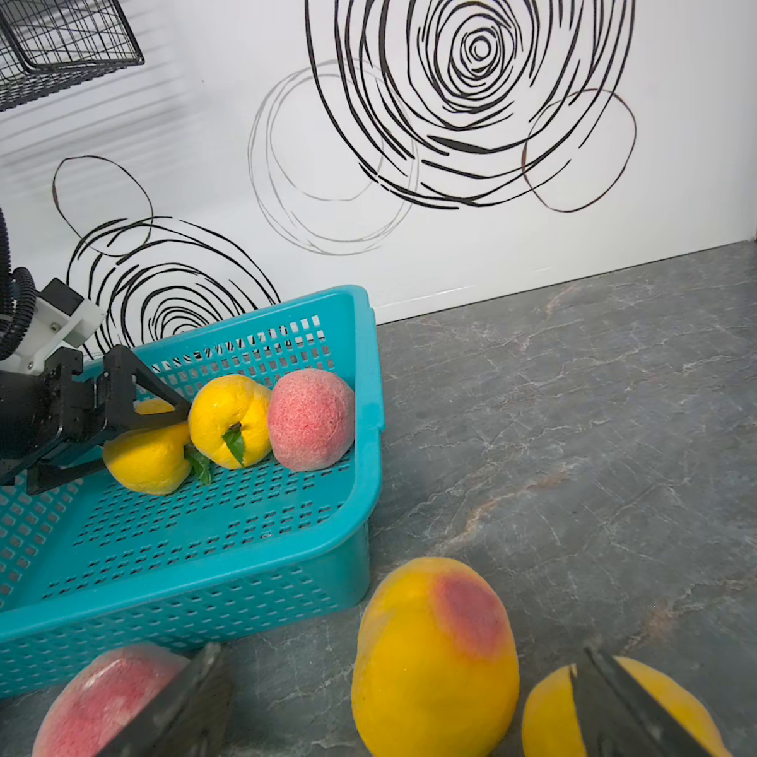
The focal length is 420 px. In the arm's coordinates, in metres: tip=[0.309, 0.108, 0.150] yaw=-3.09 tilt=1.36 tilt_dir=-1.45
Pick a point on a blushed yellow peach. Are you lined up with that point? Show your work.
Blushed yellow peach: pixel (433, 655)
Going straight down, the gripper lands at: (489, 744)
Gap right in the image ~ -0.015 m
Gap up in the image ~ 0.023 m
Image right, in the arm's axes = (cos(yaw), sin(yaw)) = (cos(-3.09), sin(-3.09)) = (-0.999, -0.052)
Image up, in the arm's axes = (-sin(yaw), cos(yaw)) = (0.052, -0.999)
Move = gap right * image right + gap up * image up = -0.015 * (-0.999, -0.052) + 0.023 * (0.052, -0.999) = (0.016, -0.022) m
Goal = tip + move = (0.309, 0.108) + (0.016, -0.022) = (0.325, 0.086) m
Length of the move = sqrt(0.016**2 + (-0.022)**2) = 0.027 m
Lined up (within 0.02 m)? 0.027 >= 0.02, so no
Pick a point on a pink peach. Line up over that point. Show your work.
Pink peach: pixel (310, 420)
Going straight down, the gripper lands at: (489, 744)
Gap right in the image ~ -0.108 m
Gap up in the image ~ 0.189 m
Image right, in the arm's axes = (cos(yaw), sin(yaw)) = (cos(-3.09), sin(-3.09)) = (-0.999, -0.052)
Image up, in the arm's axes = (-sin(yaw), cos(yaw)) = (0.052, -0.999)
Move = gap right * image right + gap up * image up = -0.108 * (-0.999, -0.052) + 0.189 * (0.052, -0.999) = (0.118, -0.183) m
Goal = tip + move = (0.309, 0.108) + (0.118, -0.183) = (0.427, -0.075) m
Length of the move = sqrt(0.118**2 + (-0.183)**2) = 0.218 m
Lined up before the move (within 0.02 m)? 0.218 >= 0.02, so no
